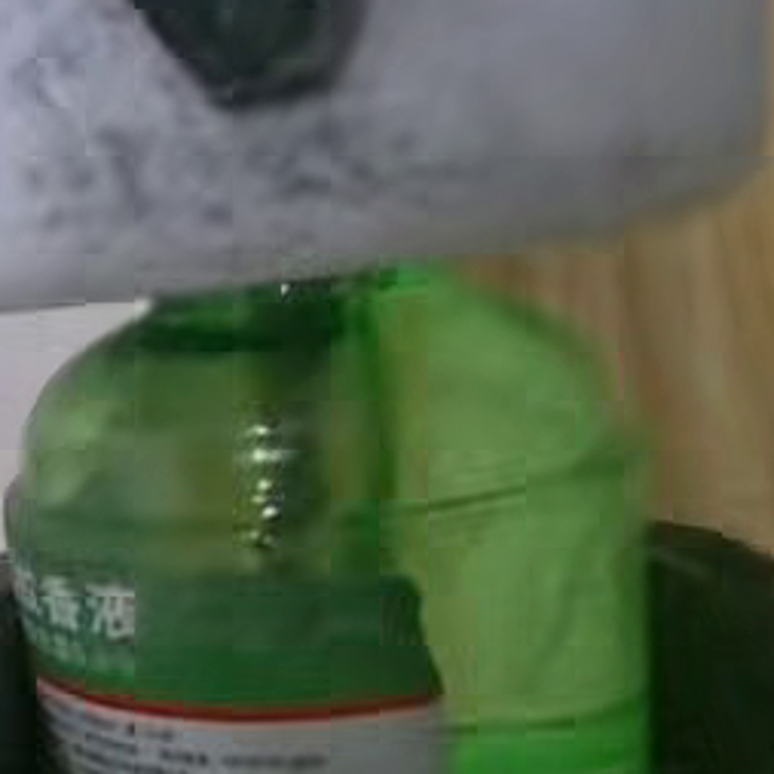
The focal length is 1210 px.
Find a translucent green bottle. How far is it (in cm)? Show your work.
Pixel: (276, 582)
Opposite edges: (32, 638), (640, 570)
Apparent span = sqrt((640 - 32)^2 + (638 - 570)^2) = 612 px
Real span ≈ 3.8 cm
Depth = focal length * real span / apparent span = 1210 * 3.8 / 612 = 7.5 cm
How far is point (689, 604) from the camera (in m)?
0.079
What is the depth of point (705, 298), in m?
0.246
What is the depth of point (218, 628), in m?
0.070
